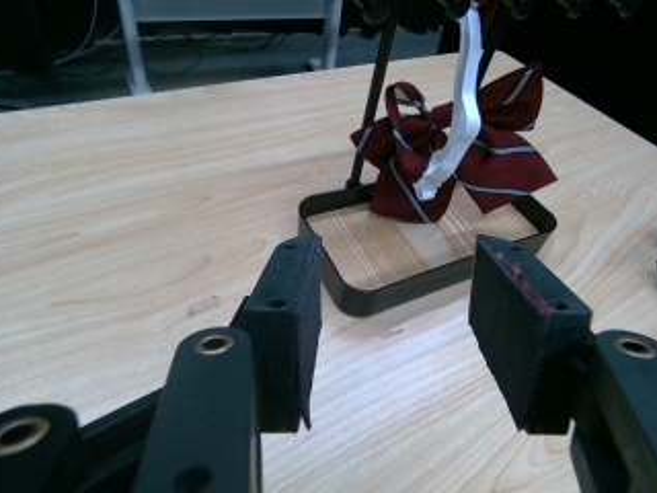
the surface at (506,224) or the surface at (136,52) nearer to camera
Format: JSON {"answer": "surface at (506,224)"}
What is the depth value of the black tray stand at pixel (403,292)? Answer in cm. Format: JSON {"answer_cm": 30.0}
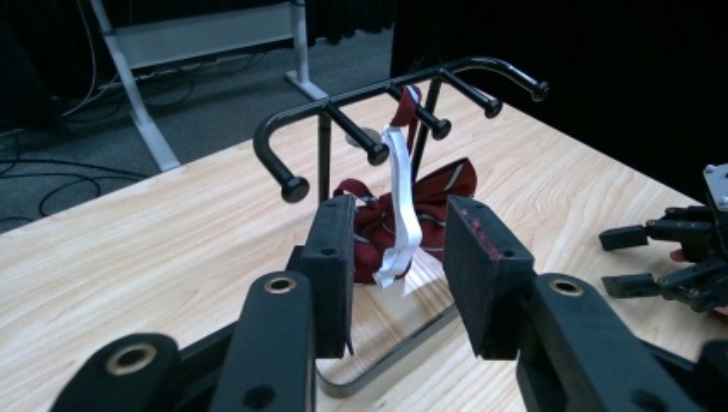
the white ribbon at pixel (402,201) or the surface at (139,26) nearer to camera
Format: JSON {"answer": "white ribbon at pixel (402,201)"}
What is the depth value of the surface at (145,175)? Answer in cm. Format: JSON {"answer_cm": 132.0}
